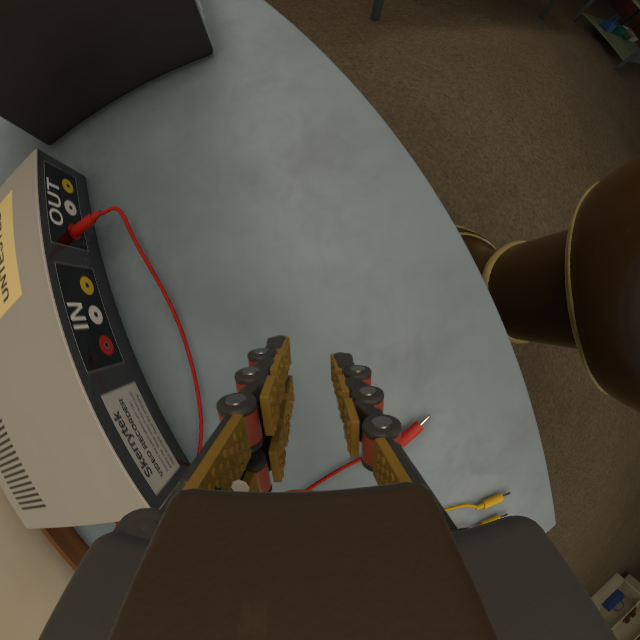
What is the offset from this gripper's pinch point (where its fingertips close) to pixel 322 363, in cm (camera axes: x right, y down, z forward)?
(0.7, 0.4, 10.0)

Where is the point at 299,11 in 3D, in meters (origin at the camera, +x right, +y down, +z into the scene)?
(-0.119, -1.788, 1.046)

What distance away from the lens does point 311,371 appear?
0.869 feet

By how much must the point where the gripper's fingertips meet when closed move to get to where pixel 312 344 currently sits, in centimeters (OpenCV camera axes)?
(-0.2, -1.3, 9.9)

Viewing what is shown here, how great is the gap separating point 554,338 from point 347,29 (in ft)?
5.78

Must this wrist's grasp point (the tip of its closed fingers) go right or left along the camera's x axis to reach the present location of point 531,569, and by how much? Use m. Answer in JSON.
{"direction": "right", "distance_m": 0.038}

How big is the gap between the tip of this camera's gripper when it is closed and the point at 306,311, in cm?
10.7

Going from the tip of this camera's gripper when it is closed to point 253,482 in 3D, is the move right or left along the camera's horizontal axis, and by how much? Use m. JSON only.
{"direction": "left", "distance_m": 0.019}

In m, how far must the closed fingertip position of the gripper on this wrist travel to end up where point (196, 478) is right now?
0.11

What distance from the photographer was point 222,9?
0.799 ft

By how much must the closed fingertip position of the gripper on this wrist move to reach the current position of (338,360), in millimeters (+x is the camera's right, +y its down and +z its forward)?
(15, -12, 3)

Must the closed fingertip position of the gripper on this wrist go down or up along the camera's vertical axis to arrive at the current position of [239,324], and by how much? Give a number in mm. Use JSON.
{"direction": "up", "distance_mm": 31}

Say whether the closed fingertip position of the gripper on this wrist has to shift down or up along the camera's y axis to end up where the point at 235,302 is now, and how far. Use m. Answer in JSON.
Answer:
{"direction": "up", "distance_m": 0.051}

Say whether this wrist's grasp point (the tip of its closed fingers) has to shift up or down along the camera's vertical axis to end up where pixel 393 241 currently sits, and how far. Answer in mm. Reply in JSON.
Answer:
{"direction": "up", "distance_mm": 107}

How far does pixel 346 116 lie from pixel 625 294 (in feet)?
1.14

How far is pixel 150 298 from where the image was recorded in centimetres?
25.8

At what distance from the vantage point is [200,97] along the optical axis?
9.88 inches

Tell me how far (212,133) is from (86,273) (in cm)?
18.9

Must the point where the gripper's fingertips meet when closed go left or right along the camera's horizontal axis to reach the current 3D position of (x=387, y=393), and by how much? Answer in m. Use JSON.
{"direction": "right", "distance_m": 0.068}

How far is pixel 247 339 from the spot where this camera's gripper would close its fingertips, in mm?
116
